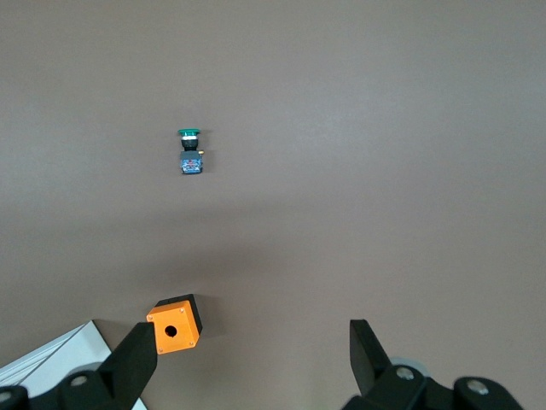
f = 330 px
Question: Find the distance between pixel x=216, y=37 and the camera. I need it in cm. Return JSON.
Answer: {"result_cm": 58.0}

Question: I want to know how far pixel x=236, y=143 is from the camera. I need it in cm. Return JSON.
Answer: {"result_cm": 60.5}

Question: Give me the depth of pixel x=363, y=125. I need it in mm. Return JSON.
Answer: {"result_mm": 597}

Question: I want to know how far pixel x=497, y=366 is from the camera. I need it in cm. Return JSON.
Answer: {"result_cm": 65.7}

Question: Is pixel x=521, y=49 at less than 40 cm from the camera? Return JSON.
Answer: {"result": false}

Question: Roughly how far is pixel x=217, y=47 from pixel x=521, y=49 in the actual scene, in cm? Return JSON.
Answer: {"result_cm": 53.7}

